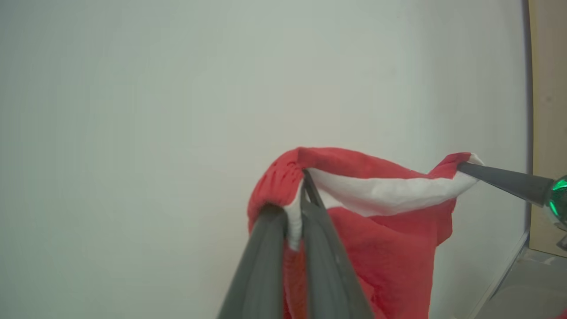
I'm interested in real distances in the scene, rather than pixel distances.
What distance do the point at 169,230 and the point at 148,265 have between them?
0.129 feet

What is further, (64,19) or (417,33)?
(417,33)

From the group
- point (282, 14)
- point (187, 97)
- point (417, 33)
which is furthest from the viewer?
point (417, 33)

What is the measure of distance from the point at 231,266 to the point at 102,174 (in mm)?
179

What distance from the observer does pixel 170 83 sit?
0.276m

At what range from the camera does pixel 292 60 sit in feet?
1.195

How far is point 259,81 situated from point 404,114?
331mm

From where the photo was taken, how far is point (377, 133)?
1.459 feet

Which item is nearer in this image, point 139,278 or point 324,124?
point 139,278

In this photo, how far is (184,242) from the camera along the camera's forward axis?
0.766 ft

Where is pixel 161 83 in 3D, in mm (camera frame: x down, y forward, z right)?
(-109, 271, -157)

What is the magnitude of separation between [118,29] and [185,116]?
129 mm

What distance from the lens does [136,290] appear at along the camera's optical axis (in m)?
0.209

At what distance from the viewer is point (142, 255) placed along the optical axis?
21.3cm

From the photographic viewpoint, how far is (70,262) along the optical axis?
18.4 centimetres

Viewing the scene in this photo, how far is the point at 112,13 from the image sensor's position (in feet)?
0.824

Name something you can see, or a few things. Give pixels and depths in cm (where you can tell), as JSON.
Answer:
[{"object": "pale wall", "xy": [133, 111], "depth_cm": 25.5}, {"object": "red garment", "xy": [389, 247]}]

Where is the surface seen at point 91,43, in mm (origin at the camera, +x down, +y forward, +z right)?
(-148, 240, -226)
